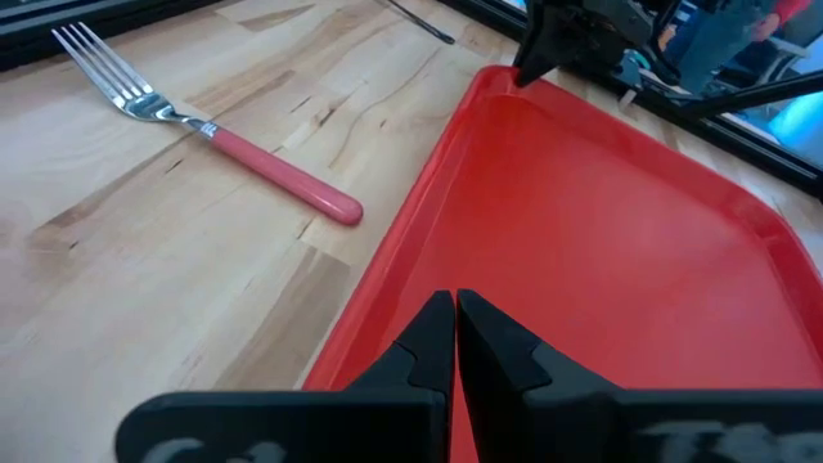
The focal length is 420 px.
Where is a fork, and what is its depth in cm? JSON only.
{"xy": [116, 77], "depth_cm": 25.2}
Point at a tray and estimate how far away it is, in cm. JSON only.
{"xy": [630, 255], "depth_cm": 32.4}
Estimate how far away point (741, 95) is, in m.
0.54
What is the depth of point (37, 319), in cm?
15.7
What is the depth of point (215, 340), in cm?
17.5
